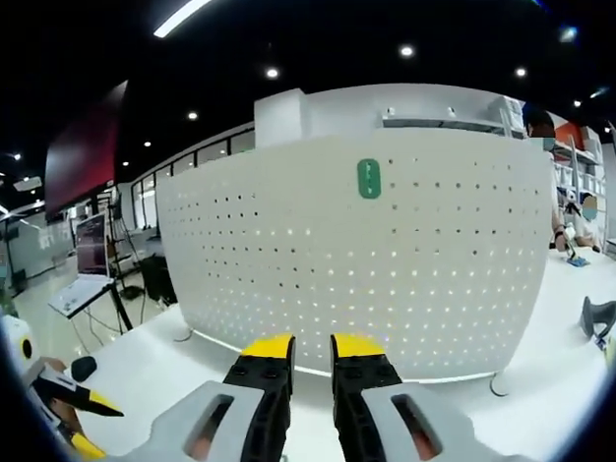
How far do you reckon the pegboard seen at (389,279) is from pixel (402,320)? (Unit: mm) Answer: ~65 mm
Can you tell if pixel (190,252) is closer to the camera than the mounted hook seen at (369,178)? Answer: No
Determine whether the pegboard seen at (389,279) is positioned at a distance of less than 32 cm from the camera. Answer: Yes
